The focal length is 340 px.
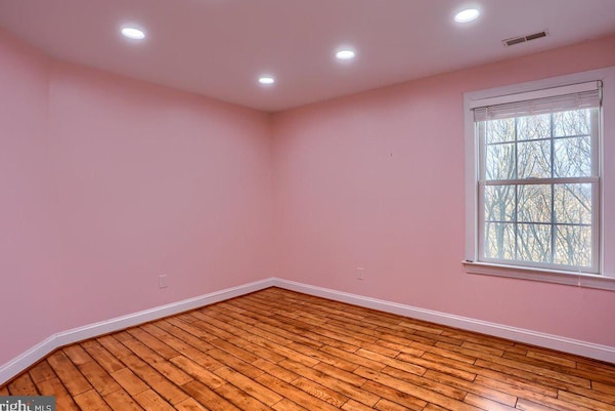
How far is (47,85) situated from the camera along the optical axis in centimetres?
298

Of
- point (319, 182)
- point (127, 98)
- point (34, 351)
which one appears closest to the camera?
point (34, 351)

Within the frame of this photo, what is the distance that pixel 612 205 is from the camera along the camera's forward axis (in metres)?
2.61

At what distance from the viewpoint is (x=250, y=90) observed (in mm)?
3964

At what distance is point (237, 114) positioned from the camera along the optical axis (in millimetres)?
4604

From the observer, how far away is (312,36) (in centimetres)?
263

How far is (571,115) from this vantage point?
9.32 ft

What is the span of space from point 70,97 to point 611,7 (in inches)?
167

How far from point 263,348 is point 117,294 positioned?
1.62 meters

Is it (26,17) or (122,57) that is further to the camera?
(122,57)

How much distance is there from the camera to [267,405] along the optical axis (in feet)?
7.20

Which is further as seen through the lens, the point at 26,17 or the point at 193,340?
the point at 193,340

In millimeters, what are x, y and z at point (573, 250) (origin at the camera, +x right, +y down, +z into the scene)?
(2228, 376, 2862)

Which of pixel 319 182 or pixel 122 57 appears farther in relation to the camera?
pixel 319 182

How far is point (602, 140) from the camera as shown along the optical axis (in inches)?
105

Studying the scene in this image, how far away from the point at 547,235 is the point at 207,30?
326cm

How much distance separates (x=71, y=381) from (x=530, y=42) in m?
4.31

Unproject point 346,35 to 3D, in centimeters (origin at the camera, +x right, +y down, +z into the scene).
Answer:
(30, -130, 261)

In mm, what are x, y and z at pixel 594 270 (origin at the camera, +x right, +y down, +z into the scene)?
(2312, 519, 2758)

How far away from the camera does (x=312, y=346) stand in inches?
119

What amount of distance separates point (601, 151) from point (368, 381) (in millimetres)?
2524

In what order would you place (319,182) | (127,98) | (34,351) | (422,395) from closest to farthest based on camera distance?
(422,395) → (34,351) → (127,98) → (319,182)

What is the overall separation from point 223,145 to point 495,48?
10.3 ft
